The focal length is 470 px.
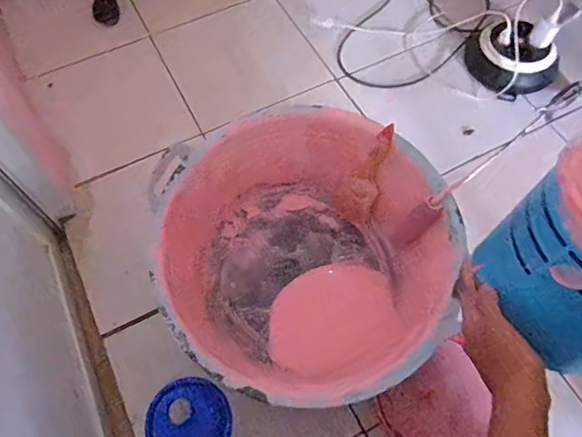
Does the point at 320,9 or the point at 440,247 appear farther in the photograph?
the point at 320,9

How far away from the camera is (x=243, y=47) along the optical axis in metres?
1.033

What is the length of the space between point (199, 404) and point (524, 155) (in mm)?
708

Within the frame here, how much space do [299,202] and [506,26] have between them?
564mm

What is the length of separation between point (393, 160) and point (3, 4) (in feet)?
3.322

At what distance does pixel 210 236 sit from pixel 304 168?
0.654 ft

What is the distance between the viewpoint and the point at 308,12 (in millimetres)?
1079

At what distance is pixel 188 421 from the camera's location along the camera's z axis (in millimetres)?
512

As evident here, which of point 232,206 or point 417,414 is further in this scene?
point 232,206

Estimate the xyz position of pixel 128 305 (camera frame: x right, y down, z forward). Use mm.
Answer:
(-278, 149, 780)

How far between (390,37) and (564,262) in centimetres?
76.5

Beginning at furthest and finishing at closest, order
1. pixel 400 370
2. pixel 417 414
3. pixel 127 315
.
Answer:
pixel 127 315 > pixel 417 414 > pixel 400 370

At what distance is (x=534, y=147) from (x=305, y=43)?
50.8 cm

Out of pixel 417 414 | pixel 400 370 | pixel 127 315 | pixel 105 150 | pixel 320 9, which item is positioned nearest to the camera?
pixel 400 370

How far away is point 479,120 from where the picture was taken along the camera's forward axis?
3.102 feet

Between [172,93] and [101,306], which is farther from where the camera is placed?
[172,93]

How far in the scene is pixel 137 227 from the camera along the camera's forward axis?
2.731 feet

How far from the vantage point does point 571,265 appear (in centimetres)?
41.8

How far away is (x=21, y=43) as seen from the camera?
1032mm

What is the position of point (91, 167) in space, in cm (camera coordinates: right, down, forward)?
(-38.3, -9.8, 86.8)

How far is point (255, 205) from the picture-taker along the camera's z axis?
2.726 ft

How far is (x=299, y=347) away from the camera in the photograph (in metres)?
0.730

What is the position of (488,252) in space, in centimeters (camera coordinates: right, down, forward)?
(21.1, 3.7, 51.6)
